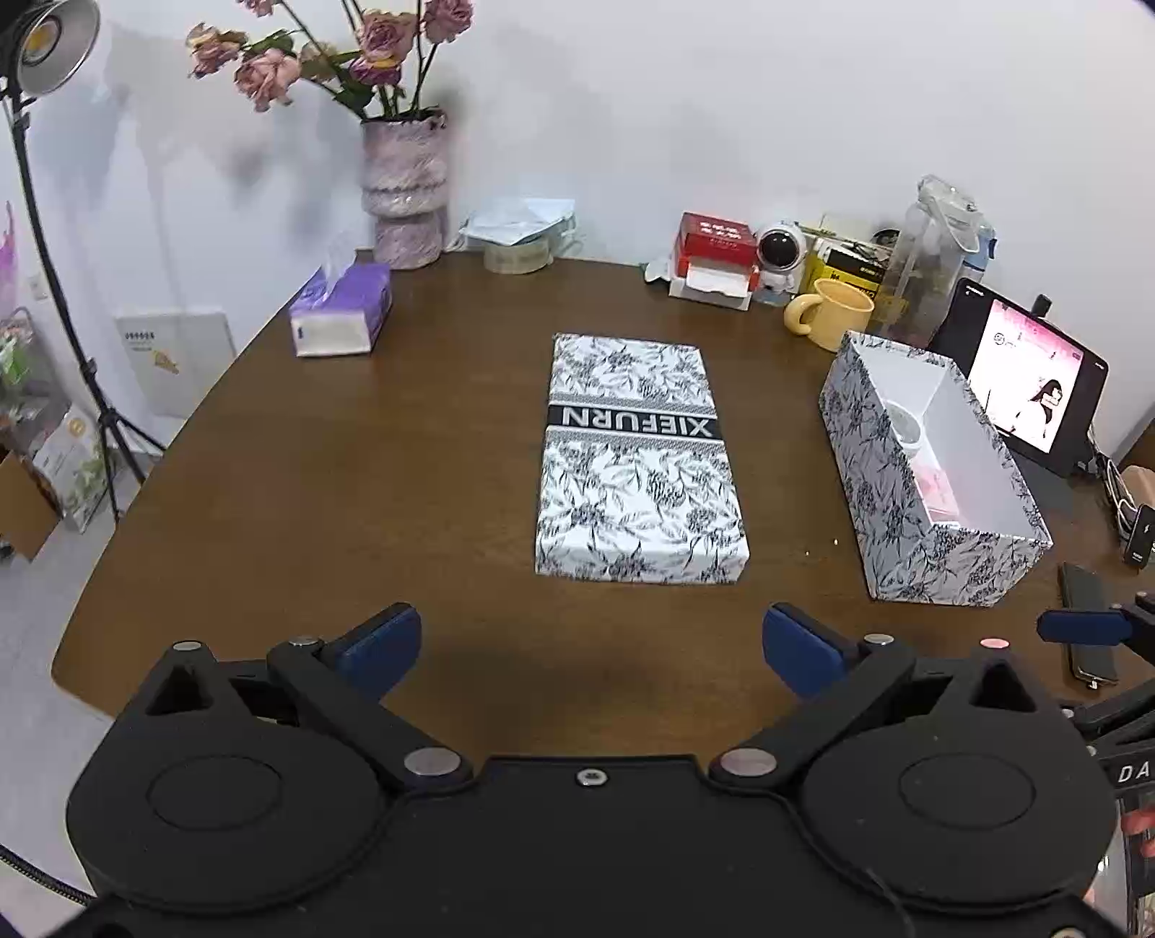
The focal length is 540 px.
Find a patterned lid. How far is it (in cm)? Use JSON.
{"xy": [639, 459], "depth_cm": 44.2}
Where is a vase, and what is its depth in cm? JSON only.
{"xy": [405, 192], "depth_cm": 63.7}
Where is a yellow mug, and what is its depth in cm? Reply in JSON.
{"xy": [831, 314], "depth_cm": 65.9}
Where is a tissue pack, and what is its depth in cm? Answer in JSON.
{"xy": [343, 311], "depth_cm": 53.1}
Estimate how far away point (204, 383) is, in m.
1.032
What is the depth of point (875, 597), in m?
0.405
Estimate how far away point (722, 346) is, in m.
0.657
